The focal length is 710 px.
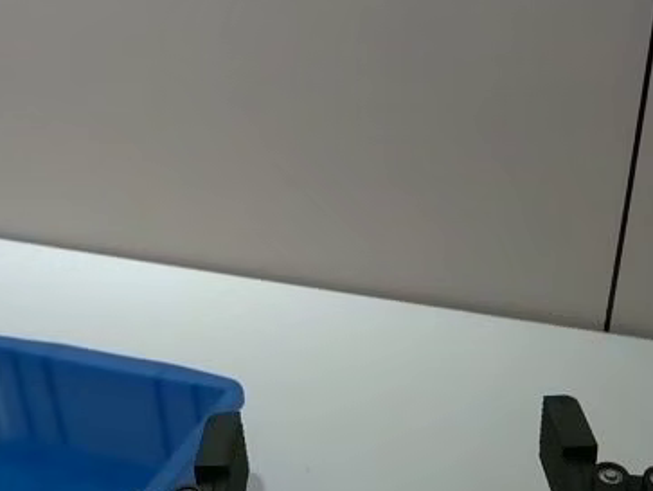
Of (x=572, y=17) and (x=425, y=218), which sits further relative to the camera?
(x=425, y=218)

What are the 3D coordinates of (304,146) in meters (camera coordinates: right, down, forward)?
(-0.017, -0.082, 0.590)

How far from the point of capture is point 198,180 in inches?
25.04

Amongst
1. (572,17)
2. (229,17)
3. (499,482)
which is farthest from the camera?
(229,17)

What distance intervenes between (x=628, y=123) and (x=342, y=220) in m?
0.240

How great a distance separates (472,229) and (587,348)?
0.420 feet

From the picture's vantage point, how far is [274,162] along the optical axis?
605mm

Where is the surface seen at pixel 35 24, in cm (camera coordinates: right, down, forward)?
(-25.1, -19.2, 62.7)

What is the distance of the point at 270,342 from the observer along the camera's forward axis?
555 mm

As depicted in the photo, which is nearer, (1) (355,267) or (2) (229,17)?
(2) (229,17)

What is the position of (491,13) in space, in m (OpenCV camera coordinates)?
(0.118, -0.166, 0.498)

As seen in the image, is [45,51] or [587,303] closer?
[587,303]

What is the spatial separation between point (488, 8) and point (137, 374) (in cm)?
34.0

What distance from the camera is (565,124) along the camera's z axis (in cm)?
50.6

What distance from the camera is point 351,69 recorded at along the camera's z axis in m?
0.551

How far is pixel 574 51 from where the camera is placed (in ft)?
1.594

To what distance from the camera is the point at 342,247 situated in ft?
2.019

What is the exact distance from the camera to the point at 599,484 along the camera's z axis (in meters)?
0.139

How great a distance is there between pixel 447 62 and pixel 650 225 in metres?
0.194

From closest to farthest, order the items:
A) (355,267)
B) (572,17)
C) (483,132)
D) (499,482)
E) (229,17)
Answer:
(499,482) → (572,17) → (483,132) → (229,17) → (355,267)

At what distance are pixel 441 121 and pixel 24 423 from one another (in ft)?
1.165

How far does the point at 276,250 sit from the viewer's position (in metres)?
0.640

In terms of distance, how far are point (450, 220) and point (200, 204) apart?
227 millimetres
